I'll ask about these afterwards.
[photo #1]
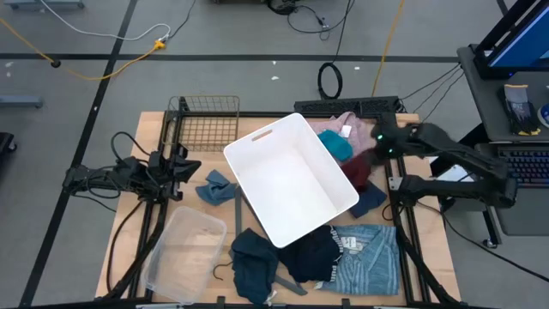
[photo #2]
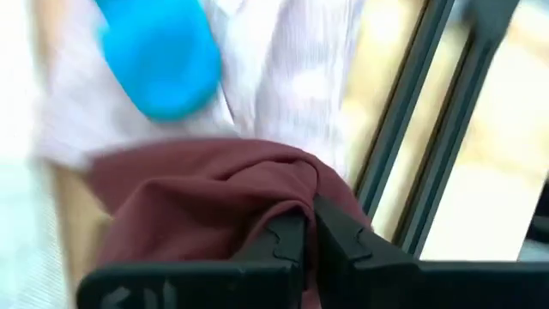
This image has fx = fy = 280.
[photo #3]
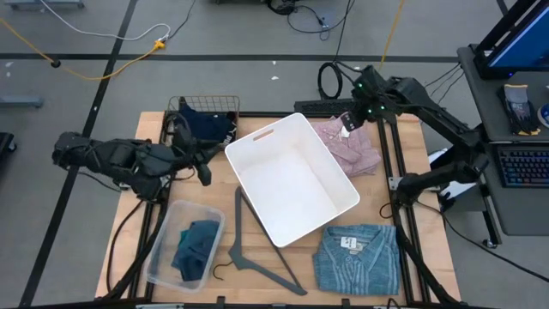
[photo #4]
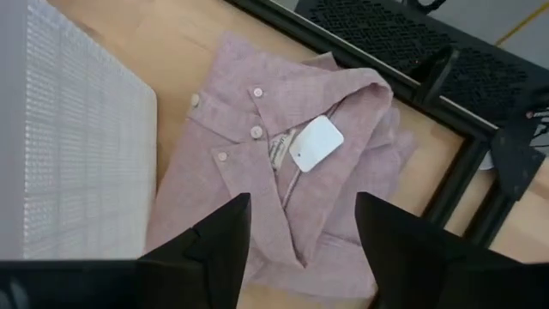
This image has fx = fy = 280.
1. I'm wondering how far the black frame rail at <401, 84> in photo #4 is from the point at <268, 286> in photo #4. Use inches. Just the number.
11.0
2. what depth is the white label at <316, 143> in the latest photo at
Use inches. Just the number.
10.2
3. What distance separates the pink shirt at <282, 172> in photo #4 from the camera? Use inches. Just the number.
10.9
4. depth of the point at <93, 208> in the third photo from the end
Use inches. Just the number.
10.7
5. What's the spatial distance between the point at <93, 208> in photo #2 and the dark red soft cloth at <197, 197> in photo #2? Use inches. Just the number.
9.2
